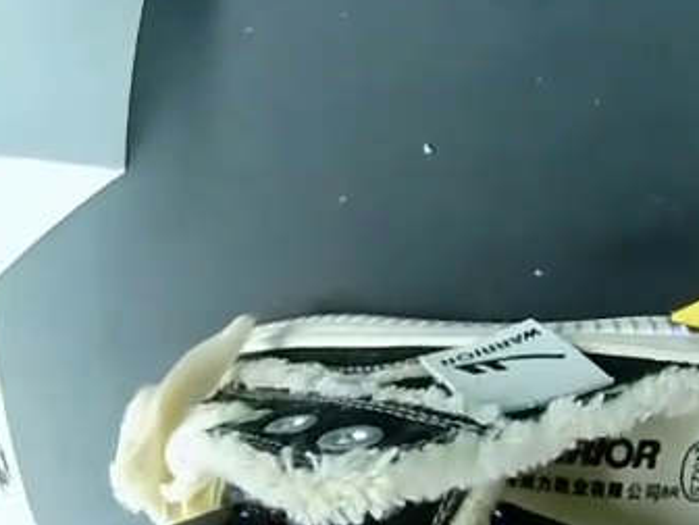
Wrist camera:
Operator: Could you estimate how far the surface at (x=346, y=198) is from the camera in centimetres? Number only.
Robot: 17.6
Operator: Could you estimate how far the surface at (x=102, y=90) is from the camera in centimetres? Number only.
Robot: 24.2
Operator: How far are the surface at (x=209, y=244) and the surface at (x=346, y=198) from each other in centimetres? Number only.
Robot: 7.9
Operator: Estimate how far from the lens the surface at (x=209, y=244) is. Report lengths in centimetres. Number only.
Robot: 21.3
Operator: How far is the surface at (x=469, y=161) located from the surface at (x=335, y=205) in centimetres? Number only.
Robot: 5.6
